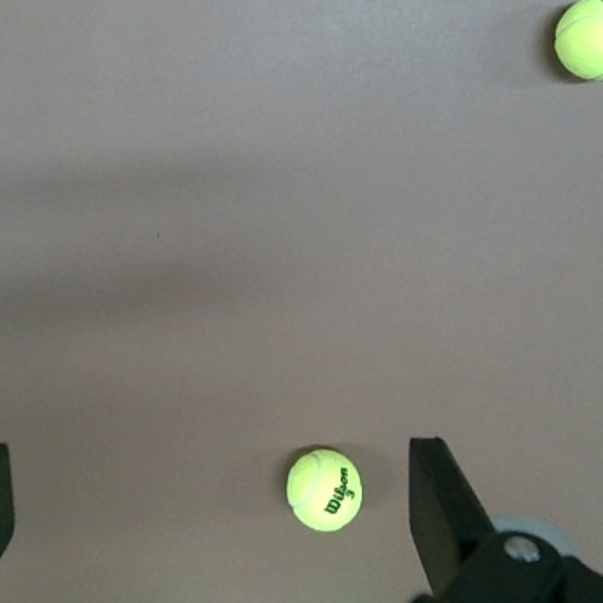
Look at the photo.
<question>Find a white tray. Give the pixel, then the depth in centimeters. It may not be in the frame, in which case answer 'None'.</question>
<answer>None</answer>
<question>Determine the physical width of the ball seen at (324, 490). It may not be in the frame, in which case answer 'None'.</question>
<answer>The ball seen at (324, 490) is roughly 6.9 centimetres across.</answer>
